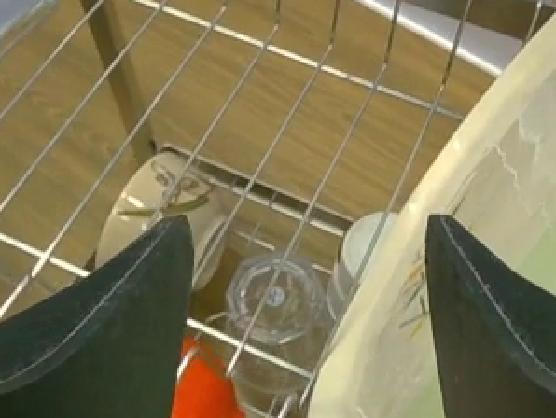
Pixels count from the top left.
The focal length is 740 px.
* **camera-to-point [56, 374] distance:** 83 mm
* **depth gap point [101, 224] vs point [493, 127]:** 393 mm
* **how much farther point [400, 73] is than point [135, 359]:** 656 mm
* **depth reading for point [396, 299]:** 265 mm
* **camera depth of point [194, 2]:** 821 mm
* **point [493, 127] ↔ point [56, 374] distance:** 244 mm
